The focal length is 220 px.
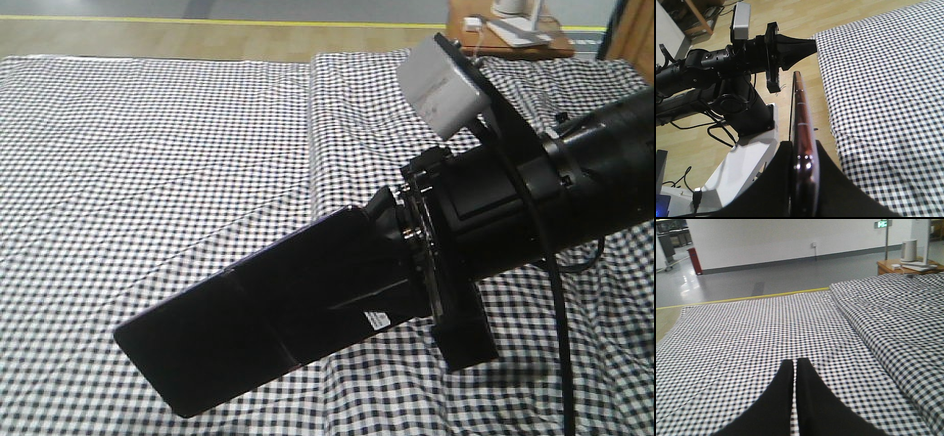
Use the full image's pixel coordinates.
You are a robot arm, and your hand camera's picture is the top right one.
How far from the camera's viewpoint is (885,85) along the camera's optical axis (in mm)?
867

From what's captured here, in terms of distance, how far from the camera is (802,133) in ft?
0.329

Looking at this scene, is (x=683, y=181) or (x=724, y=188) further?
(x=683, y=181)

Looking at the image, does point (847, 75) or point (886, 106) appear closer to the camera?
point (886, 106)

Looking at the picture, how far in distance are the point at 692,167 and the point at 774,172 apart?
1.679 m

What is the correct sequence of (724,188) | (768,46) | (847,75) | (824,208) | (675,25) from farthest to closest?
(675,25) > (847,75) > (724,188) > (768,46) > (824,208)

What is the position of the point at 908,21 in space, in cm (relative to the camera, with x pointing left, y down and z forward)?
(-51.1, -38.4, 107.4)

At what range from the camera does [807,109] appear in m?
0.120

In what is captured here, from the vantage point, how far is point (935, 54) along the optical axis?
35.31 inches

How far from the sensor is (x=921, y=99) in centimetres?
79.5

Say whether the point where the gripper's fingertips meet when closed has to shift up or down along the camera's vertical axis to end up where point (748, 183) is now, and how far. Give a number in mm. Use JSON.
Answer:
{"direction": "down", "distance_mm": 144}

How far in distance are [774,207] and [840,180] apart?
28 millimetres

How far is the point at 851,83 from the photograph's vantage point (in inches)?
36.17

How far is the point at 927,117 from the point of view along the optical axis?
2.458 feet

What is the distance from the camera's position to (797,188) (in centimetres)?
8.1

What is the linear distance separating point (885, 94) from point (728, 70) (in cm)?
62.7

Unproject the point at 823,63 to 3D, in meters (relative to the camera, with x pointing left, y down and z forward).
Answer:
(-0.106, -0.185, 1.078)

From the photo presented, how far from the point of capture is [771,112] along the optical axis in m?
0.578

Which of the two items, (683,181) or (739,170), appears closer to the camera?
(739,170)

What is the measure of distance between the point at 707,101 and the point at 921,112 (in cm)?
67.7

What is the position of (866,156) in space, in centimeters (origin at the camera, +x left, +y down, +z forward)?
(-21.2, 17.7, 72.8)

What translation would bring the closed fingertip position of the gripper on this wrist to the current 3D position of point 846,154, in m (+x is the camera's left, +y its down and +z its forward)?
(-0.156, 0.150, 0.642)

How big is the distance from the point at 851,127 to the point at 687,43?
252.5 cm

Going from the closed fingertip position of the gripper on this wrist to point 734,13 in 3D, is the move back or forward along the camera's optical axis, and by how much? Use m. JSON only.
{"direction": "forward", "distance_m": 0.223}

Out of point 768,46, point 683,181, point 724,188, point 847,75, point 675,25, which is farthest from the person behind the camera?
point 675,25

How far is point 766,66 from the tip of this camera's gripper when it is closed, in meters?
0.291

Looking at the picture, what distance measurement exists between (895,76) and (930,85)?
0.124 metres
